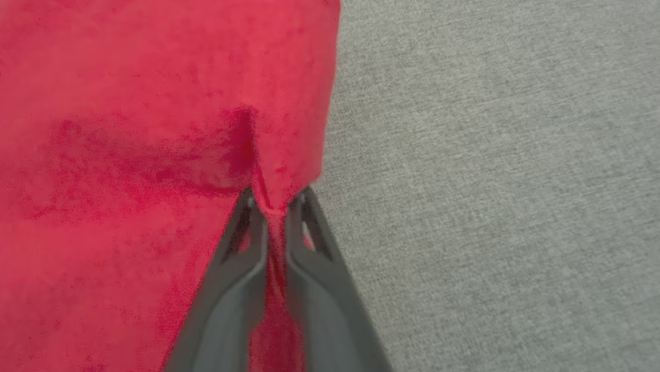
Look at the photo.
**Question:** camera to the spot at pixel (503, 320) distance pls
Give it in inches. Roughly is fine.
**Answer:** 6 in

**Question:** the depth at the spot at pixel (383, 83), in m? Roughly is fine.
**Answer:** 0.18 m

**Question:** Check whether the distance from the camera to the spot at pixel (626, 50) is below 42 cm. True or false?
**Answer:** True

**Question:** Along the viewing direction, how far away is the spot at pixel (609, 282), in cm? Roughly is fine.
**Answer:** 16 cm

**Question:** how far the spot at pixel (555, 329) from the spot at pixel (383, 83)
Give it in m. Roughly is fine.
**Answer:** 0.10 m

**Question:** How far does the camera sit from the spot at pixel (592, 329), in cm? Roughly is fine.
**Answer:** 15 cm

